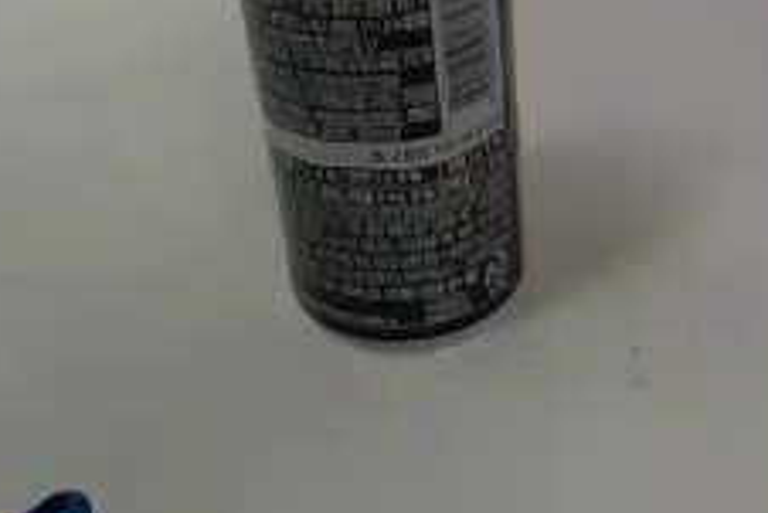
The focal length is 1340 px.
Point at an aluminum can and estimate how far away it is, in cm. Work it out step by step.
Location: (365, 59)
Opposite edges: (257, 84), (512, 42)
Apparent size = √((512 - 257)² + (84 - 42)²) = 258 px
Actual size ≈ 4.9 cm
Distance from the camera = focal length · actual size / apparent size = 1340 · 4.9 / 258 = 25.4 cm
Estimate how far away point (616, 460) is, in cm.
25.5
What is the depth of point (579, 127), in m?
0.353
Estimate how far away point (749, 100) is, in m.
0.360
